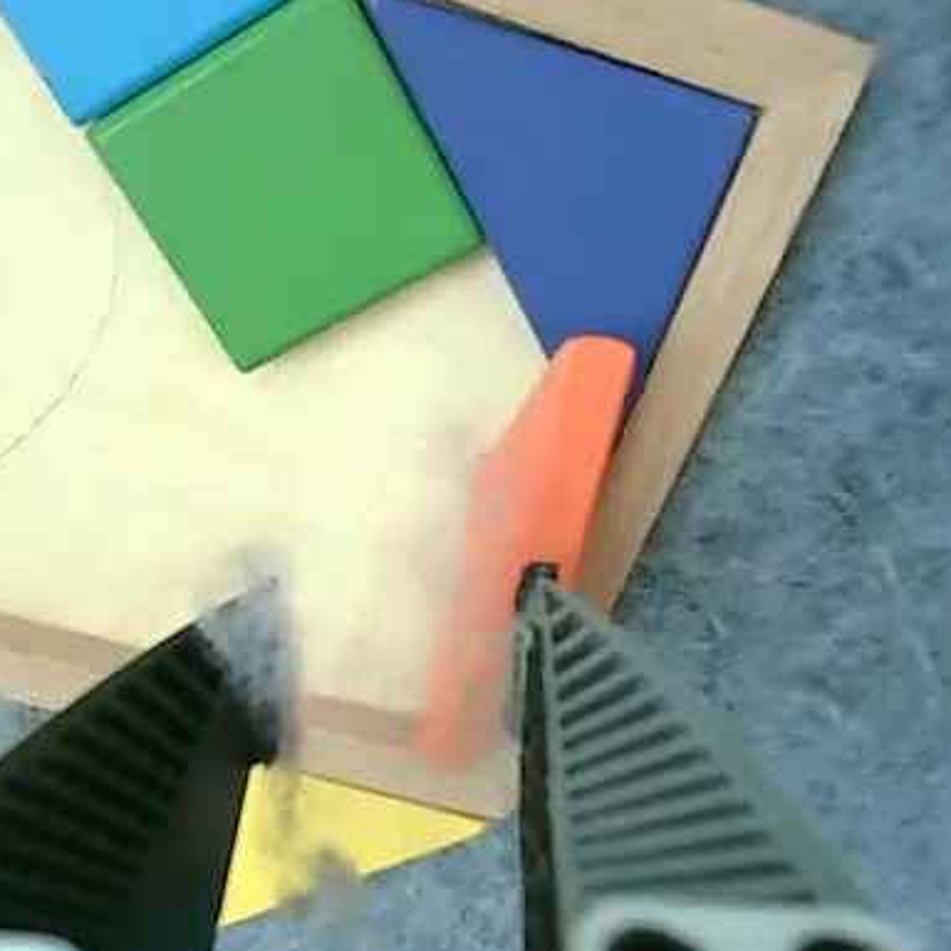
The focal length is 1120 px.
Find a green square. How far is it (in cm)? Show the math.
Position in the image: (278, 167)
Edge pixels: (211, 49), (367, 302)
Size in pixels = √((367 - 211)² + (302 - 49)²) = 297 px
True size ≈ 3.4 cm
Depth = focal length × true size / size in pixels = 1120 × 3.4 / 297 = 12.8 cm
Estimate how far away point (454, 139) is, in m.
0.126
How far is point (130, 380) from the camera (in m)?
0.147
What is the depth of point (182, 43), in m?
0.122
